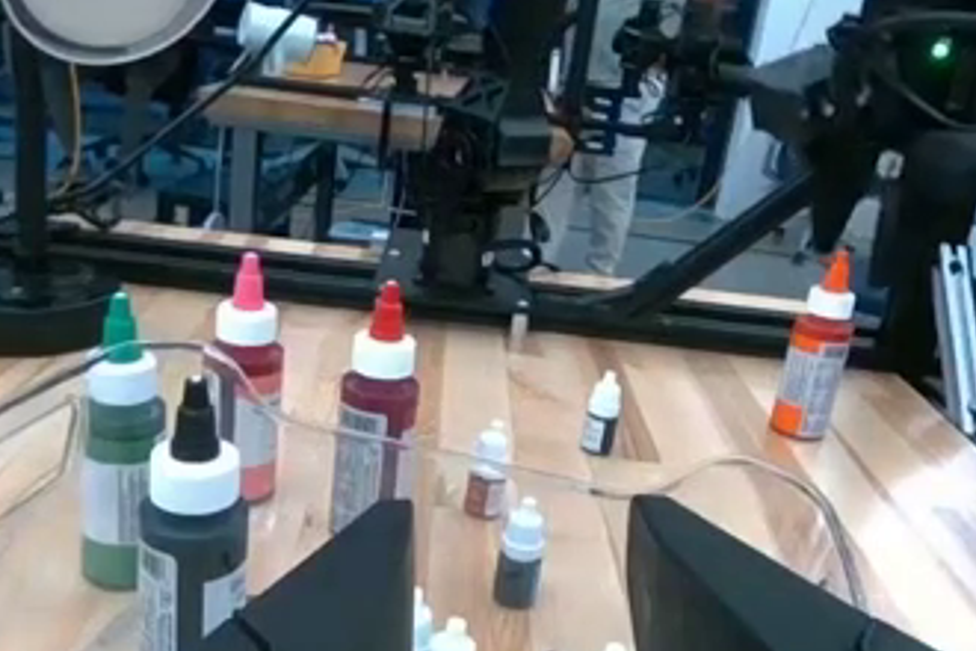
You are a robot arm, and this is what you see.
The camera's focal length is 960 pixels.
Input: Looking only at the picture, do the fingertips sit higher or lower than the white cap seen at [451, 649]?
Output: higher
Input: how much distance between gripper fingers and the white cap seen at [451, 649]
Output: 21.9 cm
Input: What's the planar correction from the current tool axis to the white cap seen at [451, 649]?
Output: left by 0.8 cm, down by 13.6 cm
